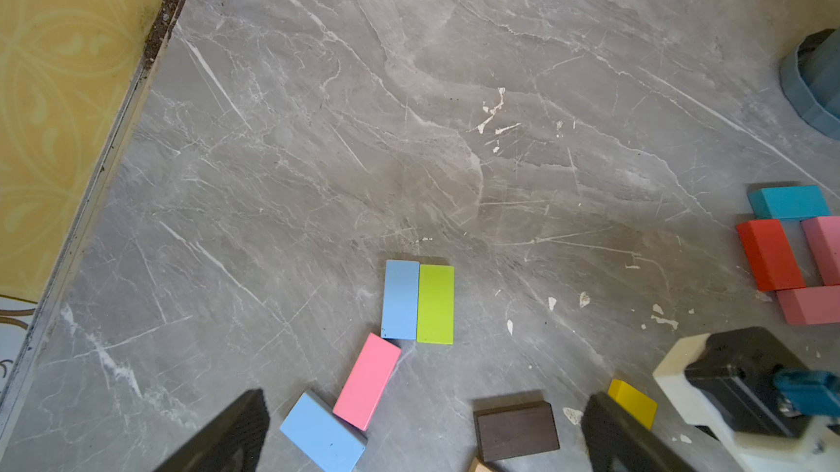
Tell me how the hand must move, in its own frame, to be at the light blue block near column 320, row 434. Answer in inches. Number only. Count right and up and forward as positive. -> (-2.9, -5.9, +3.5)
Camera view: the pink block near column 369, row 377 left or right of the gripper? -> left
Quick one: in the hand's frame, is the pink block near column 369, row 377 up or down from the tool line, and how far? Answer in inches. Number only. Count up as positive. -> -4.9
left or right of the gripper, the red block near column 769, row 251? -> right
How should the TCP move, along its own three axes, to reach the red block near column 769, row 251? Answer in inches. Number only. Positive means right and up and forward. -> (+12.7, -2.7, +7.7)
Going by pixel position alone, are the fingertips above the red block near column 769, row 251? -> no
